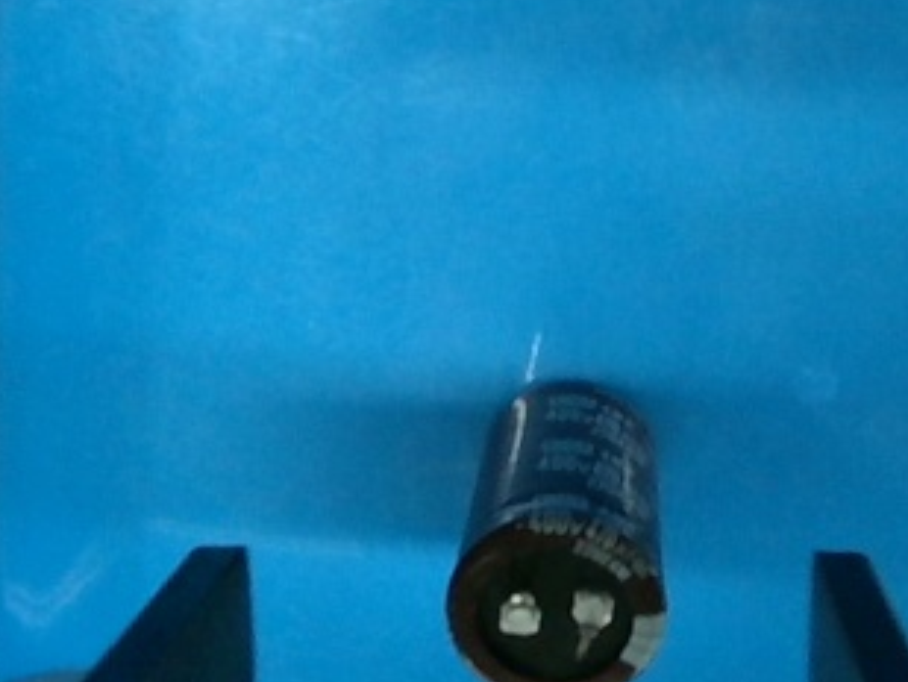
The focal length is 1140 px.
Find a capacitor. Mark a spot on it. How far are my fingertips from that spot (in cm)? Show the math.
Where the fingertips would meet: at (528, 631), depth ≈ 16.4 cm
Capacitor: at (565, 536), depth ≈ 15.4 cm
Forward = object depth - fingertip depth = 15.4 - 16.4 = -1.0 cm
Right of the fingertips ≈ 0.6 cm
Down from the fingertips ≈ -1.7 cm
Straight-line distance = √(forward² + right² + down²) = √((-1.0)² + 0.6² + (-1.7)²) = 2.1 cm
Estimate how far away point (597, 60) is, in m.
0.180
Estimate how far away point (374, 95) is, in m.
0.182
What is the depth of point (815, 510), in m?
0.200
